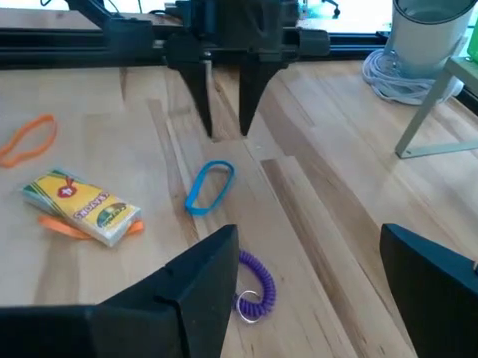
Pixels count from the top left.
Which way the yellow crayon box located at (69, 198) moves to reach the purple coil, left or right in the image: right.
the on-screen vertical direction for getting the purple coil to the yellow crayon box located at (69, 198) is up
